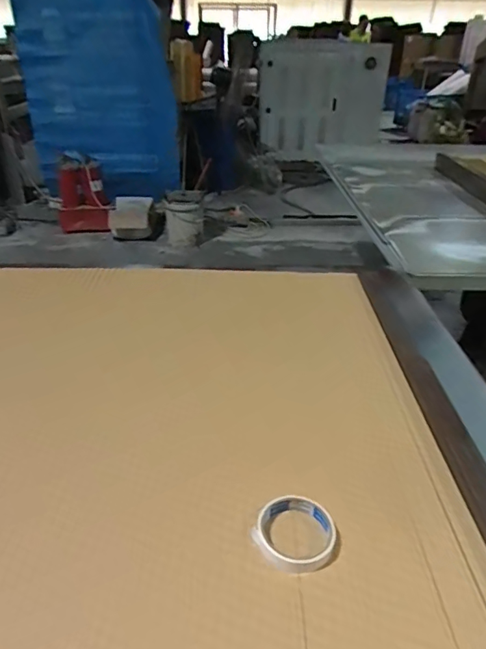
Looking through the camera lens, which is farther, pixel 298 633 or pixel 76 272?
pixel 76 272

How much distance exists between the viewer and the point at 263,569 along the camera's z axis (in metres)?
0.52

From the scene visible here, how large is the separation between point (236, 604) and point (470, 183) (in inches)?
80.38

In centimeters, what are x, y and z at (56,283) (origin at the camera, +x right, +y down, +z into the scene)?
(-44.5, -9.7, 112.3)

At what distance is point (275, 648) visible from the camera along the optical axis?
0.46m

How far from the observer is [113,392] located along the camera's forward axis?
2.380 ft

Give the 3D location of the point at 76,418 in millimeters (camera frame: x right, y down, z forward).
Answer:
(-252, 142, 709)

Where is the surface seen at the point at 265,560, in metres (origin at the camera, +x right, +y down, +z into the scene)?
(0.025, 0.266, 0.530)

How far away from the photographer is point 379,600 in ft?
1.63

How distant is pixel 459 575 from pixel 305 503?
0.18m

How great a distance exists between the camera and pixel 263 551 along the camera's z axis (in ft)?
1.75

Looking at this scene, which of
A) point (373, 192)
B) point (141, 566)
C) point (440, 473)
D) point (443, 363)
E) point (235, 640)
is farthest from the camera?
point (373, 192)

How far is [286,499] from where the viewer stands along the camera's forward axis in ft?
1.91

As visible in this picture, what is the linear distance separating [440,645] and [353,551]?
0.12 m

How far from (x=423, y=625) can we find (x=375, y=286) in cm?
82.8

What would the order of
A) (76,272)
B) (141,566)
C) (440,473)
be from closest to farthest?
(141,566), (440,473), (76,272)

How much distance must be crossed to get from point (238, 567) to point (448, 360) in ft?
2.01

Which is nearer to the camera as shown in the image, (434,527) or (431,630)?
(431,630)

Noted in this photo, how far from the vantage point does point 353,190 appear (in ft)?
6.76

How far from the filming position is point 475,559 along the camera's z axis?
0.53 m

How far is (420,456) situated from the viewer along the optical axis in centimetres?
63.2

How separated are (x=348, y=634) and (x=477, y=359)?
1.76m

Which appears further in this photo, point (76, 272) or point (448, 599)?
point (76, 272)
